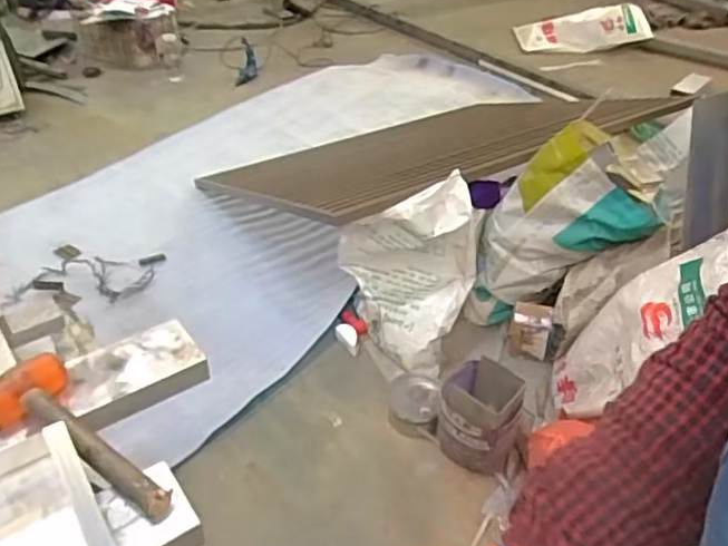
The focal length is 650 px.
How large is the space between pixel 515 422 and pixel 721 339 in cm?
123.6

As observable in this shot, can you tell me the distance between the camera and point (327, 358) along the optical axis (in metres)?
1.965

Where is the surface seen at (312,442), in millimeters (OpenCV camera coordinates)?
(-132, 448, 1726)

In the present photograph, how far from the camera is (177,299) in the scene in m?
2.161

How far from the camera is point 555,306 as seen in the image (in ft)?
5.993

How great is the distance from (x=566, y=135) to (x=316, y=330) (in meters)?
0.953

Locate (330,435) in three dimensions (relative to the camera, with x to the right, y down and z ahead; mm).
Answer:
(-86, 433, 1745)

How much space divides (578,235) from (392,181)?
54.2 cm

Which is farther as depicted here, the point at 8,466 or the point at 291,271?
the point at 291,271

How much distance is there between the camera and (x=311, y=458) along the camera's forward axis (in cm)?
169.6

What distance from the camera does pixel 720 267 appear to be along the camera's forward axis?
130.4 centimetres

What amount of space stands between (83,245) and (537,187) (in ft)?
5.081

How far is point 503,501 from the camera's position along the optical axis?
1538 mm

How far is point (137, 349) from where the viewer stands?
0.896 meters

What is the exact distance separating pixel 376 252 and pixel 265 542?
80.4cm

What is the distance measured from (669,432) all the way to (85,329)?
3.887ft

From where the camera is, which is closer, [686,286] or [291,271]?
[686,286]

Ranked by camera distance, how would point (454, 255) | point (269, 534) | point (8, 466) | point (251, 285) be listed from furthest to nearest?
point (251, 285) > point (454, 255) > point (269, 534) > point (8, 466)

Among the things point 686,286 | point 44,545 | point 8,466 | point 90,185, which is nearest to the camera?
point 44,545

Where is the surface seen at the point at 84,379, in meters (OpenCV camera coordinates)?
(-0.357, 0.137, 0.865)

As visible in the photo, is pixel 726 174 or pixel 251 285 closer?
pixel 726 174

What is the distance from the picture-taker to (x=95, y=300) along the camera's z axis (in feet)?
6.941

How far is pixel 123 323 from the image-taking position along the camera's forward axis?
6.949ft
